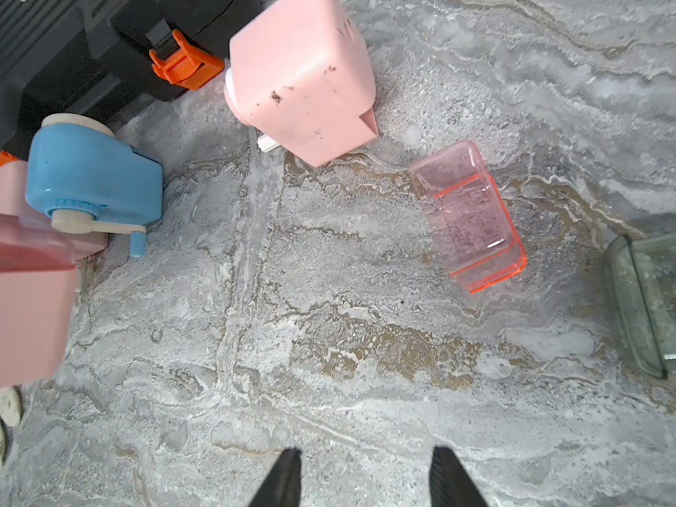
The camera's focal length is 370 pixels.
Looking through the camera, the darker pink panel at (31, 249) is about 7.0in away.
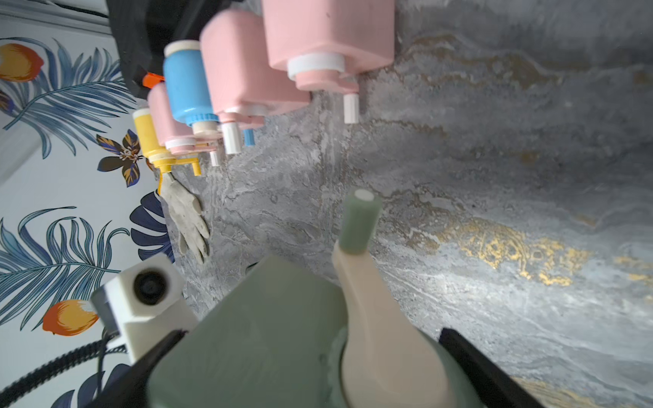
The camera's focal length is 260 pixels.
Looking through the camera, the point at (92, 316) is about 22.0in away.
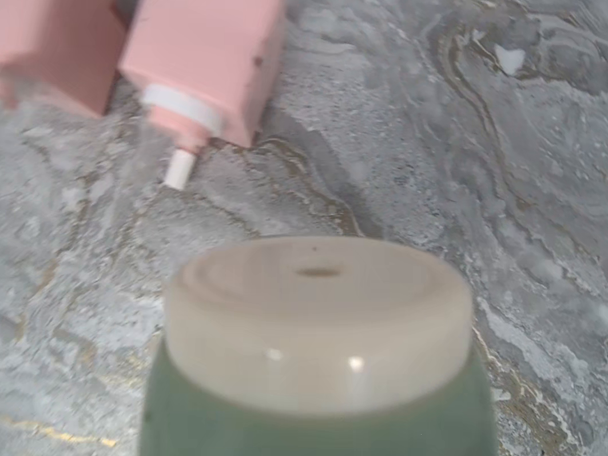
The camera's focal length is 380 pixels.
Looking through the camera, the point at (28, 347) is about 8.7in away.
